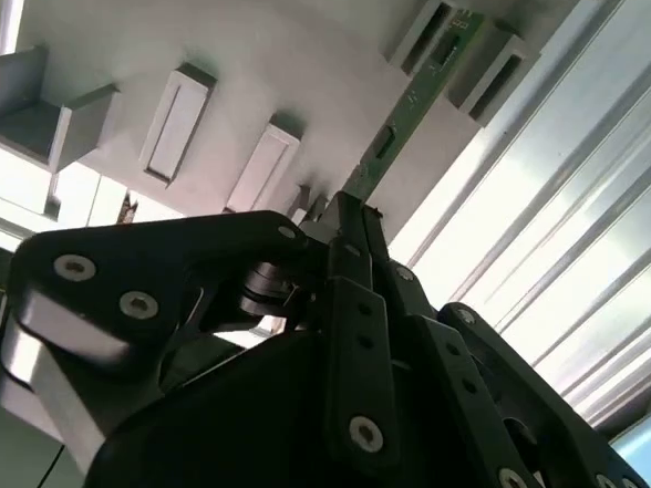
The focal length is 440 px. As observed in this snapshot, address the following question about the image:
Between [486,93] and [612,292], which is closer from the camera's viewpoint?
[486,93]

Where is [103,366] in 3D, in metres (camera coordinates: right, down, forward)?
(-0.035, 0.020, 0.069)

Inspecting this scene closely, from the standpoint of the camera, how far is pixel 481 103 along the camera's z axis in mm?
188

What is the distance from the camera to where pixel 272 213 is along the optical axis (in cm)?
12.4

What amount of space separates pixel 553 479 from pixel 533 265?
0.631 ft

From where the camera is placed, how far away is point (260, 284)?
11.1cm

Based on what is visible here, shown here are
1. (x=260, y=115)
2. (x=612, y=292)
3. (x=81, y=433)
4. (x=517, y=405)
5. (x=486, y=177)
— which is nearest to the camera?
(x=81, y=433)

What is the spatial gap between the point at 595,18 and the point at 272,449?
0.735 ft

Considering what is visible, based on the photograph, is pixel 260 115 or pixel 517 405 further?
pixel 260 115

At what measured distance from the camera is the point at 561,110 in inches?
8.45

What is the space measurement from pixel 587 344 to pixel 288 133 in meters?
0.24

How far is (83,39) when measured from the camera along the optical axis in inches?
7.75

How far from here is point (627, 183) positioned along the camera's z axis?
0.762ft

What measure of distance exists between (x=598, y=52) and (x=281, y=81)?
14.7 cm

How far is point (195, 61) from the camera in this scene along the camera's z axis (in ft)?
0.66

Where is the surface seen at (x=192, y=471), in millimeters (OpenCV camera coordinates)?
(-17, 30, 56)

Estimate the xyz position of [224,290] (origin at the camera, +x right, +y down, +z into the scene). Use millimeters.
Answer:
(-25, 12, 110)

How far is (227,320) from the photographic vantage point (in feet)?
0.36

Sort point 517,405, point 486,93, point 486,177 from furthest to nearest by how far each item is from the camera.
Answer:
1. point 486,177
2. point 486,93
3. point 517,405

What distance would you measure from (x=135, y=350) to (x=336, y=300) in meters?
0.04

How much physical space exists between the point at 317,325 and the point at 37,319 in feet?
0.17

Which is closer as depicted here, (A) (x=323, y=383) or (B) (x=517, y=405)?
(A) (x=323, y=383)

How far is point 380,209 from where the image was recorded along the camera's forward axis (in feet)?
0.78
